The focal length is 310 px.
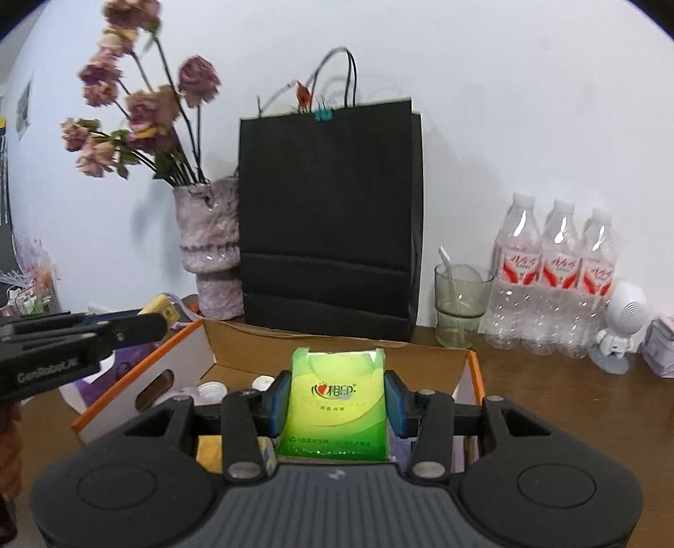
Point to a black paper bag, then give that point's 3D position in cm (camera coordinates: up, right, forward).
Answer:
[329, 219], at (10.6, -1.1, 38.4)

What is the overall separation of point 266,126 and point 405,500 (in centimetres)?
43.9

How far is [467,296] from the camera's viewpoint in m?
0.390

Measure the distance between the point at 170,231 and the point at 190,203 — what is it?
27.2 centimetres

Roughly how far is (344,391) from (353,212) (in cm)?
28.4

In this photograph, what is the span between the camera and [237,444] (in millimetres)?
65

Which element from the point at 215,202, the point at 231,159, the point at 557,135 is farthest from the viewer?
the point at 231,159

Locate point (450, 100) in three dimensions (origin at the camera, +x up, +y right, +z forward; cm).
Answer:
(28.9, 15.9, 35.5)

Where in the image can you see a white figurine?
(619, 332)

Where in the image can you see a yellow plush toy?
(209, 453)

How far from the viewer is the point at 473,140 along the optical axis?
0.369 m

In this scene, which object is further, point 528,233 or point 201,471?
point 528,233

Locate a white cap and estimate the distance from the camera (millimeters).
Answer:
[212,389], 328 millimeters

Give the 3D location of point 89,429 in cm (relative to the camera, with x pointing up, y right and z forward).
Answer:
(-11.4, -22.8, 20.1)

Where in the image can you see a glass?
(461, 304)

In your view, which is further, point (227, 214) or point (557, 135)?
point (227, 214)

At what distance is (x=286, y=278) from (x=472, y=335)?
27.9cm

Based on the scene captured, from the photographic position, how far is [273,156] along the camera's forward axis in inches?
15.00

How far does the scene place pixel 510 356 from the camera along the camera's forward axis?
402 mm

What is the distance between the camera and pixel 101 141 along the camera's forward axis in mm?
337

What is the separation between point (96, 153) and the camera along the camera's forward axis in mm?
329

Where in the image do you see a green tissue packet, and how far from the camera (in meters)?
(337, 404), 0.120 meters

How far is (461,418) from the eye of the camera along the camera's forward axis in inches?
3.43
